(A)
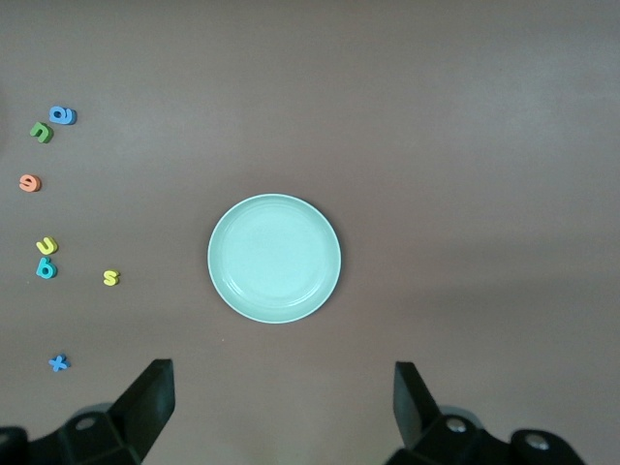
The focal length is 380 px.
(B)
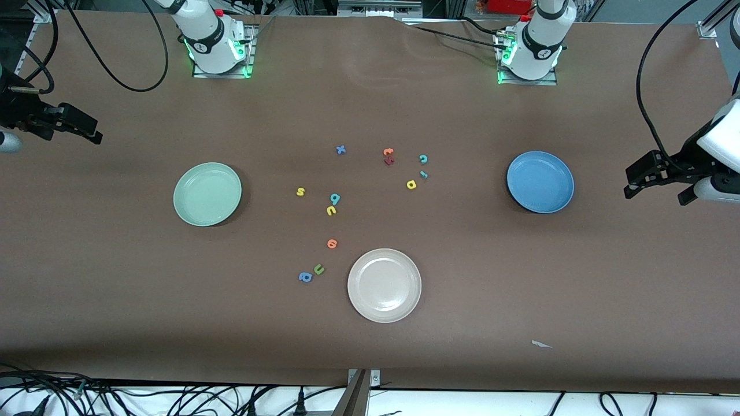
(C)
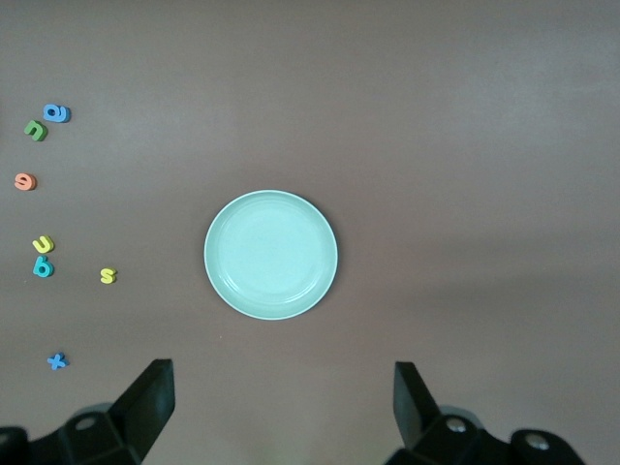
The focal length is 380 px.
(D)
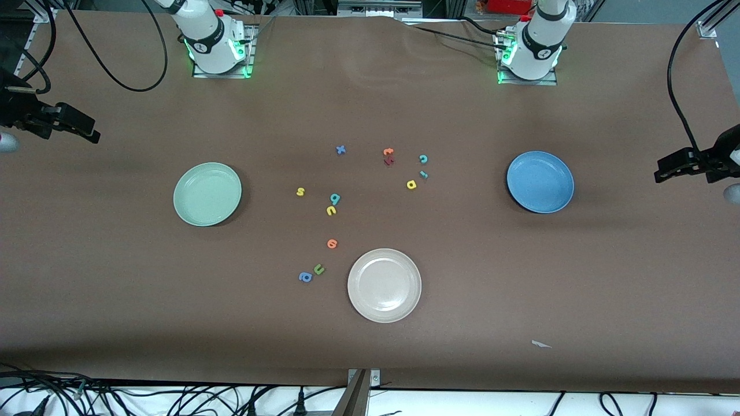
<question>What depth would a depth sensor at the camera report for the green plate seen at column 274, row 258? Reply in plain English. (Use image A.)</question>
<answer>That's 58 centimetres.</answer>
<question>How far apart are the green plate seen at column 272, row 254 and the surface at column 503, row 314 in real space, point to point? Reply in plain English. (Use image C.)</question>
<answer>I'd say 38 centimetres.</answer>
